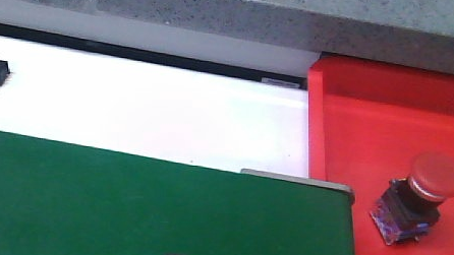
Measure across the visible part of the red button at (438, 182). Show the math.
Physical span: about 3.4 cm
Edges: (438, 152), (438, 200)
Span in pixels = 200 - 152 = 48 px
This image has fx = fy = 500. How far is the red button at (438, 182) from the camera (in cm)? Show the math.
Distance from the camera = focal length * physical span / span in pixels = 500 * 3.4 / 48 = 35.4 cm
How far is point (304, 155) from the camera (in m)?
0.440
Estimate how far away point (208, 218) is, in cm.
31.7
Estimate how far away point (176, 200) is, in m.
0.323
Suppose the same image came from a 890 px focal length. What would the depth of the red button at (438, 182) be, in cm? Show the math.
Distance from the camera = focal length * physical span / span in pixels = 890 * 3.4 / 48 = 63.0 cm
